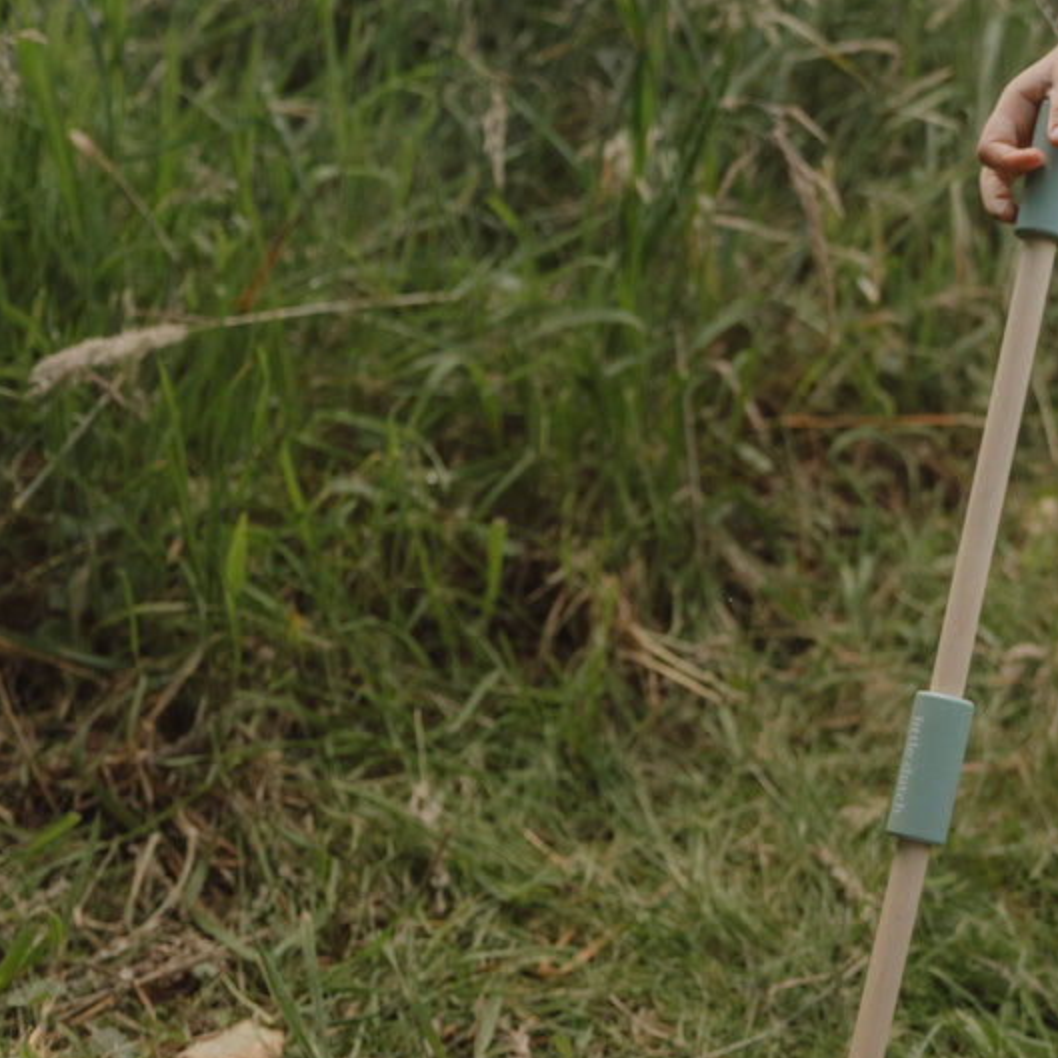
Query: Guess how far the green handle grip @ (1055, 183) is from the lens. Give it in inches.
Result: Around 44.8 inches.
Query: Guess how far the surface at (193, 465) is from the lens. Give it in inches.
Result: Around 60.7 inches.
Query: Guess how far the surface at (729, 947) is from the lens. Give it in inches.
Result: Around 58.0 inches.
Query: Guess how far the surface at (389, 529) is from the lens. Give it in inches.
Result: Around 63.4 inches.
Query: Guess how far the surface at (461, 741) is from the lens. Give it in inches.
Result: Around 62.3 inches.
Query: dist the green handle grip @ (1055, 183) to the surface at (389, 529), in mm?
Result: Around 593 millimeters.
